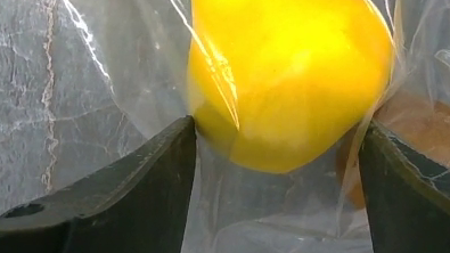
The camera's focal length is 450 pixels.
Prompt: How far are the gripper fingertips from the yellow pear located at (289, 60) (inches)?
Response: 1.2 in

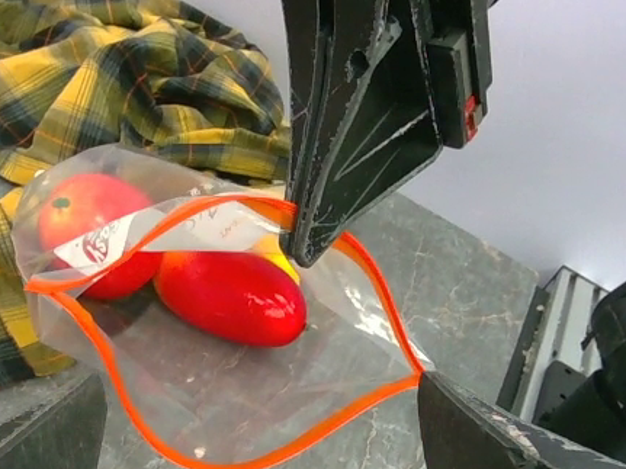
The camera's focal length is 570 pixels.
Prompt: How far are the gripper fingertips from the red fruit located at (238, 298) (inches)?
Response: 9.2 in

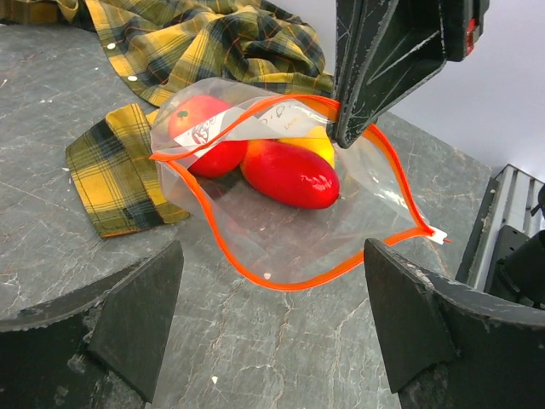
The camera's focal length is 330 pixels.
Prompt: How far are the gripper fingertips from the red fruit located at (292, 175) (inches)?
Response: 7.8 in

